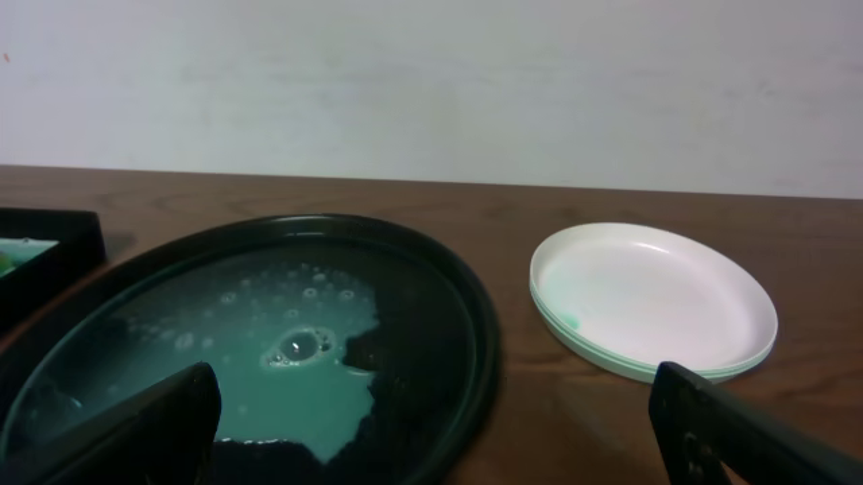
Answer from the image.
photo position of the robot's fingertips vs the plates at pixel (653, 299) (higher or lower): lower
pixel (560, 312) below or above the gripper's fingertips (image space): above
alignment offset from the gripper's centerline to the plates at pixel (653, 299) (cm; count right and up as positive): [20, -13]
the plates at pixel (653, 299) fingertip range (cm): 35
